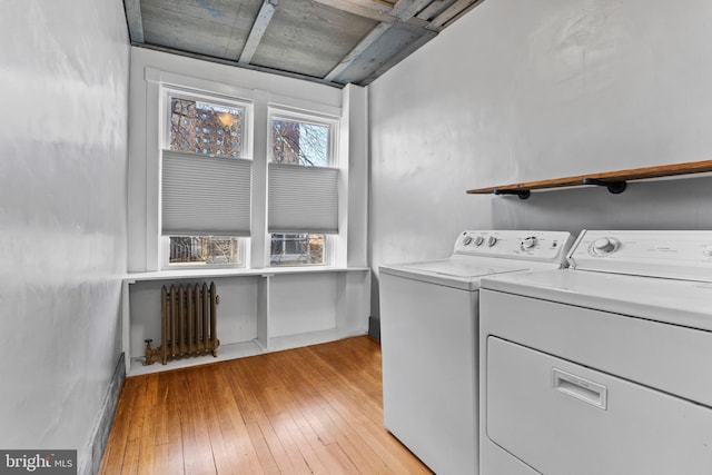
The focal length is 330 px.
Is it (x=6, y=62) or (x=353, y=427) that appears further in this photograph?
(x=353, y=427)

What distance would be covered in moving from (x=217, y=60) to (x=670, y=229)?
11.6 feet

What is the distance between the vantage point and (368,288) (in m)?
3.46

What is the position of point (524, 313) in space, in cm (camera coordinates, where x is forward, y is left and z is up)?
(113, -58, -26)

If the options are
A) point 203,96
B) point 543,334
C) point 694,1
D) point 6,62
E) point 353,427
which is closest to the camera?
point 6,62

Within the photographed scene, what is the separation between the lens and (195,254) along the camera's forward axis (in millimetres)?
3090

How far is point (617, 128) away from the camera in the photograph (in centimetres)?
155

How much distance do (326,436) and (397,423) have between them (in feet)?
1.30

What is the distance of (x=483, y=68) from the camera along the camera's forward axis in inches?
86.7

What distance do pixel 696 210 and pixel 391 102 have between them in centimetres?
242

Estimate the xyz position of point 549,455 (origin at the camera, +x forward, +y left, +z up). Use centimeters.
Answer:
(105, -62, -70)

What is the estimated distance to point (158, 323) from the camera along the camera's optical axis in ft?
9.21

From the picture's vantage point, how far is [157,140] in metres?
2.81

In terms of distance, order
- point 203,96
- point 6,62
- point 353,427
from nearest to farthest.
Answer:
point 6,62 < point 353,427 < point 203,96

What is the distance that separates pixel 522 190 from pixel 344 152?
209cm

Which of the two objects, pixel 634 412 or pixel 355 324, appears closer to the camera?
pixel 634 412

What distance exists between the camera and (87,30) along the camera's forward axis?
1.37 m

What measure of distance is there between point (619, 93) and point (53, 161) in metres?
2.26

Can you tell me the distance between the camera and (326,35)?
2740 millimetres

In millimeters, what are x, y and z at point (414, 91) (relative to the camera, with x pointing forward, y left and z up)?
(2834, -502, 1253)

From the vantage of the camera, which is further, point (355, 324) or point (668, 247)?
point (355, 324)

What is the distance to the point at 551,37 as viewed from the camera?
1.81 meters

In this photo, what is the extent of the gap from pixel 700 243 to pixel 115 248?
2923 millimetres
